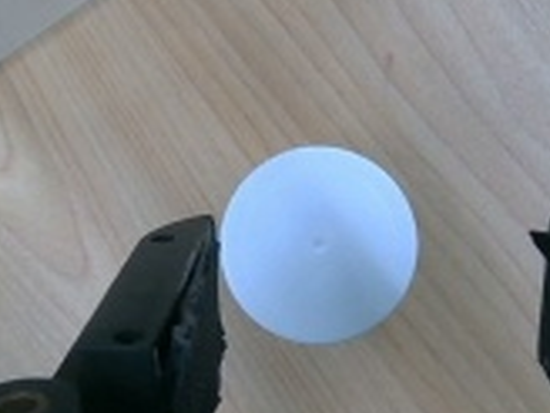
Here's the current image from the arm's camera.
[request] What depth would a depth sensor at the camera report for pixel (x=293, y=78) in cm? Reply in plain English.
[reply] 20.2 centimetres.
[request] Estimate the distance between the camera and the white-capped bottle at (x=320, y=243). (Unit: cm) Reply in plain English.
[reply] I'd say 14.7 centimetres.
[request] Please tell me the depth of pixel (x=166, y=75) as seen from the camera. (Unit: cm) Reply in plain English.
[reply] Pixel (x=166, y=75) sits about 20.3 centimetres away.
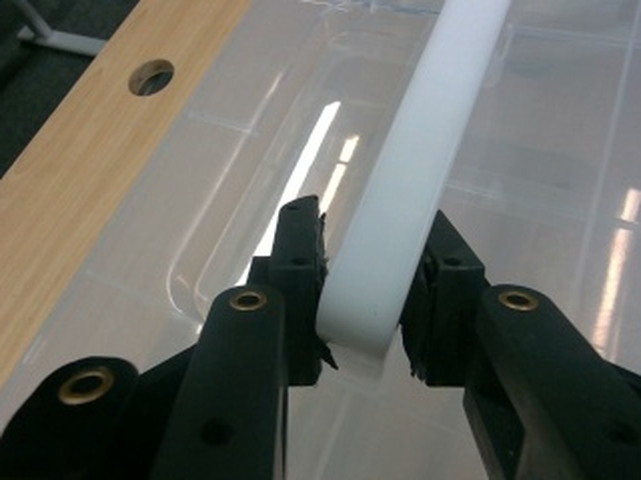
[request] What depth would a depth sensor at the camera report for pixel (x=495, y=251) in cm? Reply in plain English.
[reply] 29.3 centimetres.
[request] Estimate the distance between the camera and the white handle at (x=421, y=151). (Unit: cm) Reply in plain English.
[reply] I'd say 9.4 centimetres.
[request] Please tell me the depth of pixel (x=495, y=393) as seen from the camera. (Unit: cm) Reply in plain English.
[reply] Pixel (x=495, y=393) sits about 7.4 centimetres away.
